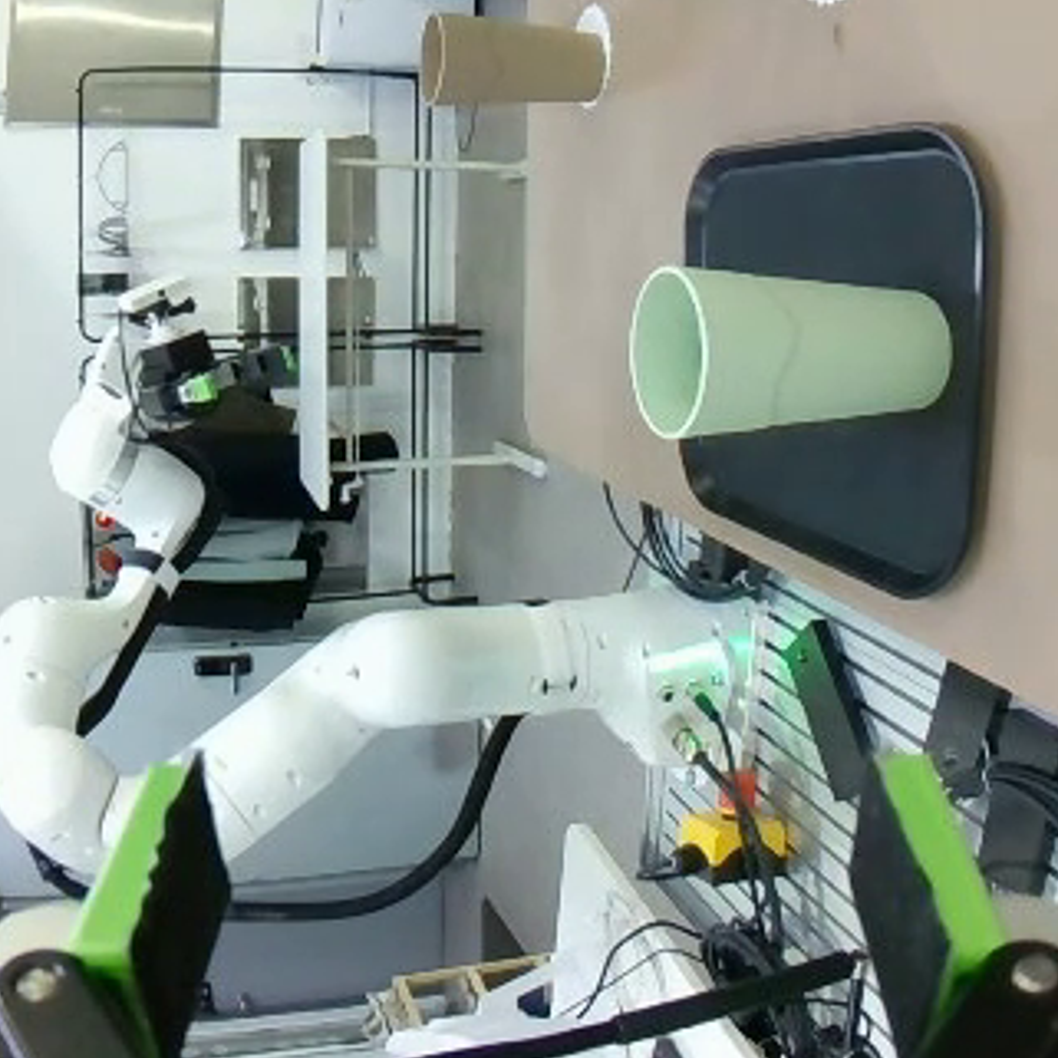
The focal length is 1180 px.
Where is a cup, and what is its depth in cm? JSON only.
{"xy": [733, 354], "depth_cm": 55.2}
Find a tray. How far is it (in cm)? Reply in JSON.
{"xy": [871, 496], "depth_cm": 68.1}
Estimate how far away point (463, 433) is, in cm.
443.6
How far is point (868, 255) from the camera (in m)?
0.670
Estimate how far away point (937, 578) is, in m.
0.608
